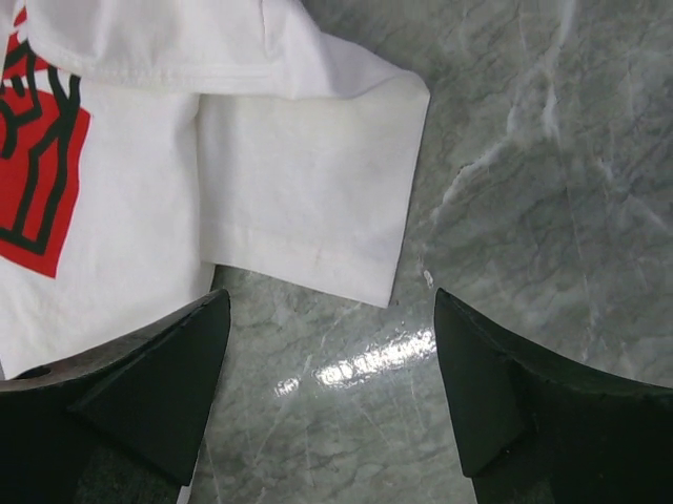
the sleeve near (315, 200)/the spot at pixel (405, 72) closer to camera: The spot at pixel (405, 72)
distance the spot at pixel (473, 122) to the sleeve near (315, 200): 3.4 inches
excess range of the spot at pixel (179, 272) relative to the spot at pixel (619, 426): 7.0 inches
lens-to-spot at pixel (424, 330) distance: 8.5 inches
more distant of the spot at pixel (376, 463) / the spot at pixel (473, 122): The spot at pixel (376, 463)
sensor-to-spot at pixel (271, 391) distance: 10.0 inches
